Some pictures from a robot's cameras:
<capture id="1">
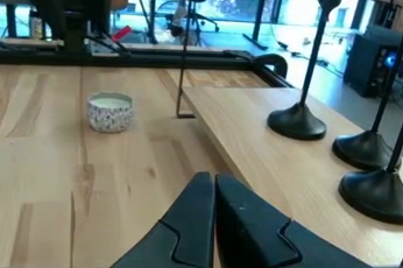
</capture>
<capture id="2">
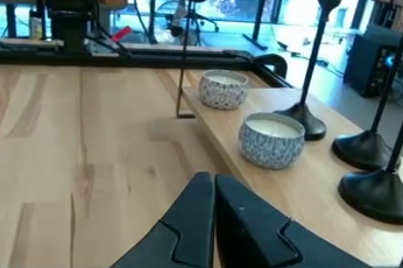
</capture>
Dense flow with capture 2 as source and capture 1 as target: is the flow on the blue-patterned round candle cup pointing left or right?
Left
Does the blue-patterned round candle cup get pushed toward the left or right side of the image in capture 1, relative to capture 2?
Left
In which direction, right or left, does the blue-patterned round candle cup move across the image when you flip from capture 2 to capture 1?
Left
